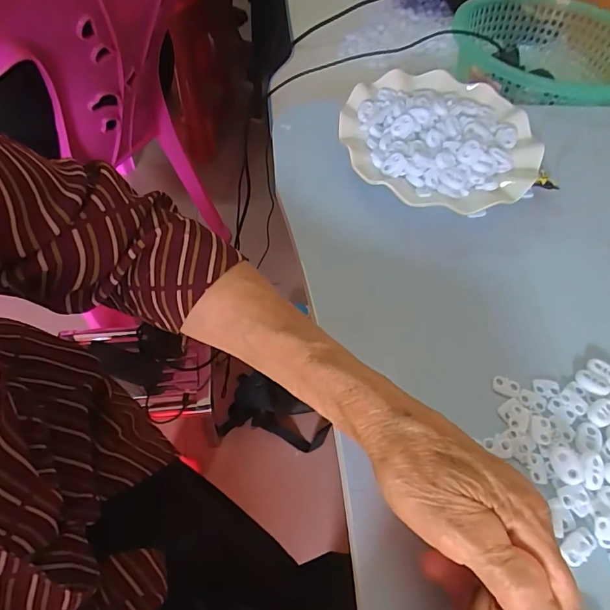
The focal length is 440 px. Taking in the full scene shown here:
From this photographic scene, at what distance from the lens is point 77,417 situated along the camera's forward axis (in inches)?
13.96

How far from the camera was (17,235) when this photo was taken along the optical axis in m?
0.233

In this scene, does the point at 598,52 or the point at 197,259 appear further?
the point at 598,52

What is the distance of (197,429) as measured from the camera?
3.176ft

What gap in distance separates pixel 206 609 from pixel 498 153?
17.50 inches

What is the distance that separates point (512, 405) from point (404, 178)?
0.659 feet

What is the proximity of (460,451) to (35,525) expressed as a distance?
260mm

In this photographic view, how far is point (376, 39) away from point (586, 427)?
0.600 metres

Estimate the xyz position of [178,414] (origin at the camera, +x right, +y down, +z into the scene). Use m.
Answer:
(-0.228, 0.198, 0.790)

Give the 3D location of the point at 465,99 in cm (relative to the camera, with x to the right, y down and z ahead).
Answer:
(15.5, -19.8, 42.1)

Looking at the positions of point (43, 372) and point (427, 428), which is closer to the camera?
point (427, 428)

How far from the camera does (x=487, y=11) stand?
56.4cm

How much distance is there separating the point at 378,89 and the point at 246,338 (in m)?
0.308

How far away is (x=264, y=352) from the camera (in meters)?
0.253

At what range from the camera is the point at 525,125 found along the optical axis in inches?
16.14

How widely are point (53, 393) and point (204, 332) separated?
16.9cm

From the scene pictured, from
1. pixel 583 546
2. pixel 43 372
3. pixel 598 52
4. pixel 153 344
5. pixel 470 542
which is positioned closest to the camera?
pixel 470 542

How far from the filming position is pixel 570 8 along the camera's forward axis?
0.545 metres

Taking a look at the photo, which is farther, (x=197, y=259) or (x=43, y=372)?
(x=43, y=372)

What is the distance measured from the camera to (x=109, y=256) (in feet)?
0.882

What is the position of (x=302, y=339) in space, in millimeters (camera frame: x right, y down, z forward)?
(-1, 19, 245)

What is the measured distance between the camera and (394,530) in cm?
24.3

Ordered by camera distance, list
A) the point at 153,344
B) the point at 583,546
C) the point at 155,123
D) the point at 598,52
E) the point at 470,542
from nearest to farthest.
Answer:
1. the point at 470,542
2. the point at 583,546
3. the point at 598,52
4. the point at 153,344
5. the point at 155,123
